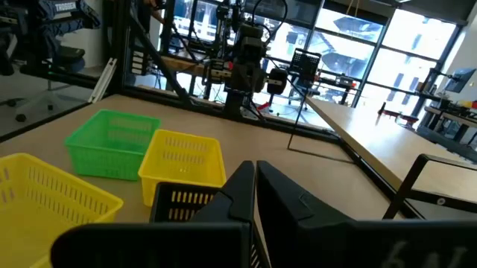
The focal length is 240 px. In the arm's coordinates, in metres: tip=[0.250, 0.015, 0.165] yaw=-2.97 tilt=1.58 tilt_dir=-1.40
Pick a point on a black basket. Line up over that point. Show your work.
Black basket: pixel (186, 200)
Where the gripper would land: below the image
Gap right in the image ≈ -0.043 m
Gap up in the image ≈ 0.171 m
Image right, in the arm's axes = (cos(yaw), sin(yaw)) = (cos(-2.97), sin(-2.97)) = (-0.985, -0.171)
Image up, in the arm's axes = (-sin(yaw), cos(yaw)) = (0.171, -0.985)
Move = gap right · image right + gap up · image up = -0.043 · (-0.985, -0.171) + 0.171 · (0.171, -0.985) = (0.072, -0.161) m
New position = tip + move = (0.250, 0.015) + (0.072, -0.161) = (0.322, -0.146) m
Length of the move = √(0.072² + (-0.161)²) = 0.176 m
Lined up to begin with (within 0.02 m)? 0.176 ≥ 0.02, so no
